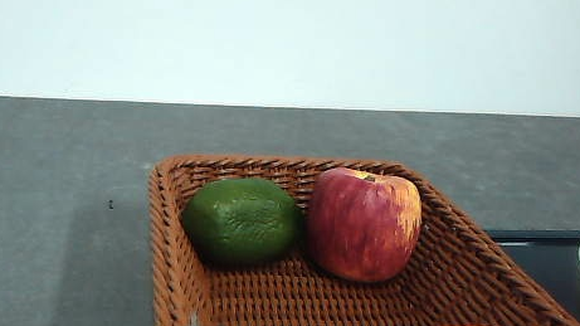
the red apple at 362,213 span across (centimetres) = 6.7
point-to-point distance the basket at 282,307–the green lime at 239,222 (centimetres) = 5.8
